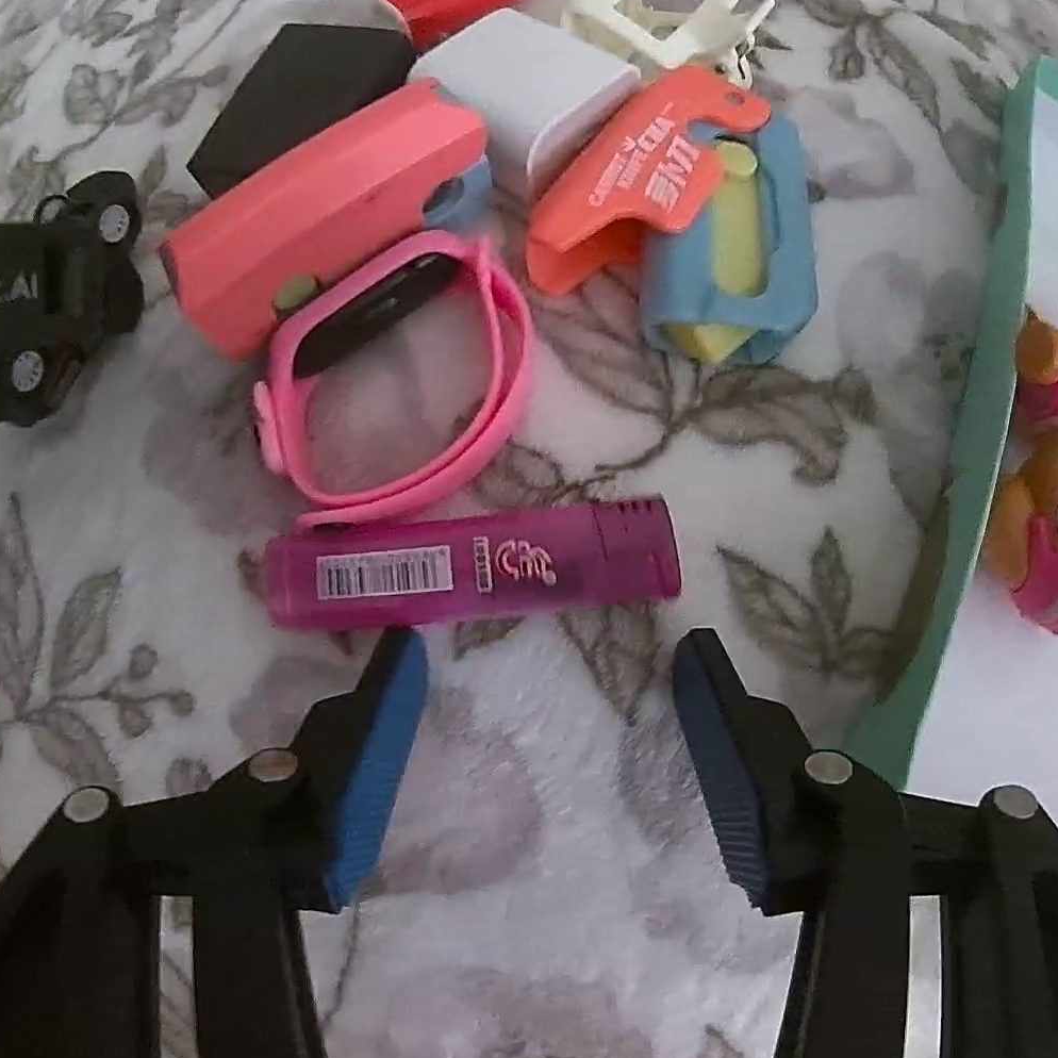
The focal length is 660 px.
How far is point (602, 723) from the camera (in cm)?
12.1
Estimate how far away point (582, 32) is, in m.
0.140
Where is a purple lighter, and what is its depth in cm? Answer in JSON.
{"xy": [594, 552], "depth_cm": 12.2}
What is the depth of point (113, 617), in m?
0.127
